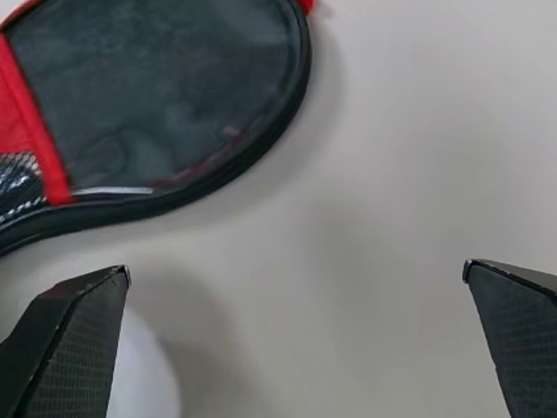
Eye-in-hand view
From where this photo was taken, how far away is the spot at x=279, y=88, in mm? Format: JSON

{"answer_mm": 277}

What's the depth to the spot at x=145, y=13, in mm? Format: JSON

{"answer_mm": 298}

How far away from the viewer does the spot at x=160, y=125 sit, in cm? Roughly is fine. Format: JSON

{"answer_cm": 27}

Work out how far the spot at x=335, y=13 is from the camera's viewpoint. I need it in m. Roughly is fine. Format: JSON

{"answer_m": 0.30}

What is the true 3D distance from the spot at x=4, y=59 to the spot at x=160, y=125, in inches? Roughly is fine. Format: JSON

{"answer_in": 4}

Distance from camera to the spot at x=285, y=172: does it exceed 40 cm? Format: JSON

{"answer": false}

